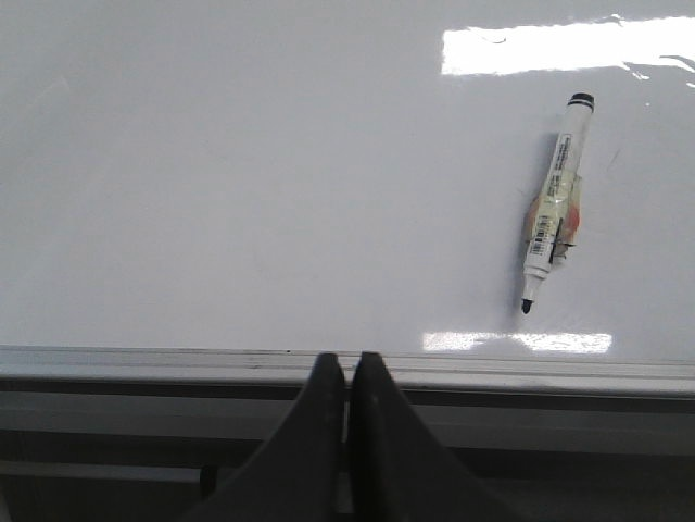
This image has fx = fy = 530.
### Could you tell me how far apart the spot at pixel 476,278 and the spot at pixel 148,265 really are? Use mm. Number only.
204

### How far away from the viewer does the spot at pixel 148,265 sit? Use mm. Number only.
339

### I want to know how far the spot at pixel 384,67 is from the camera. Use mm. Number only.
365

